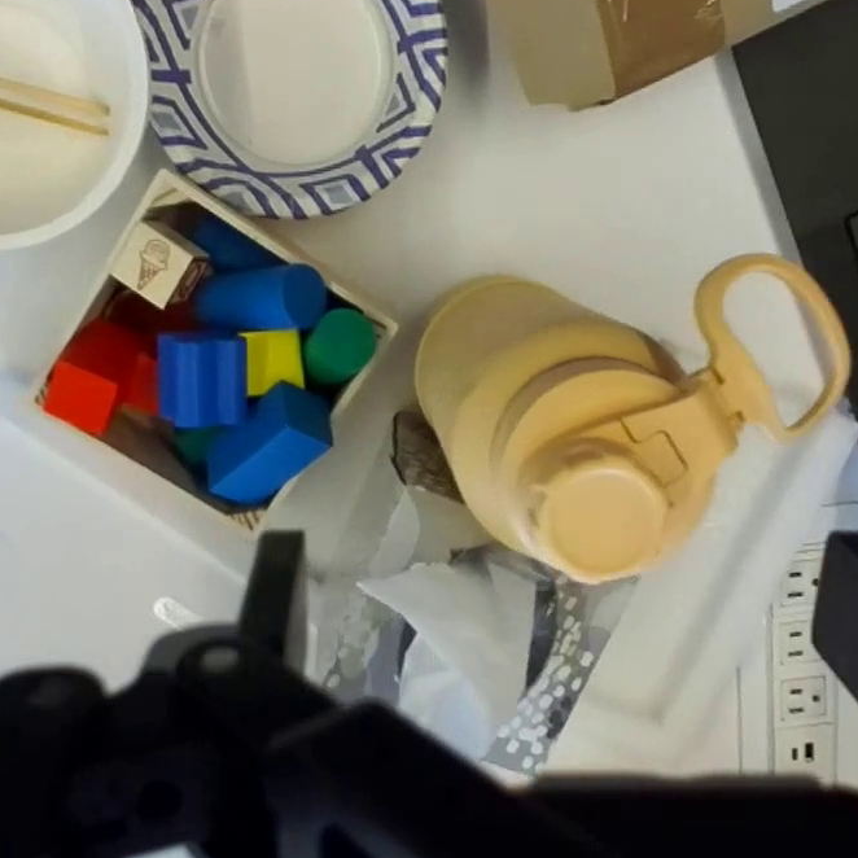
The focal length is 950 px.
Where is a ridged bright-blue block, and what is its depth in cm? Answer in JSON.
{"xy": [201, 358], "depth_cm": 44.5}
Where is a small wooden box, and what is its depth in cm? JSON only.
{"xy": [173, 202], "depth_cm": 45.6}
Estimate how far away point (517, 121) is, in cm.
50.4
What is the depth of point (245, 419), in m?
0.467
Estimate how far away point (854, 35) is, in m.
0.495
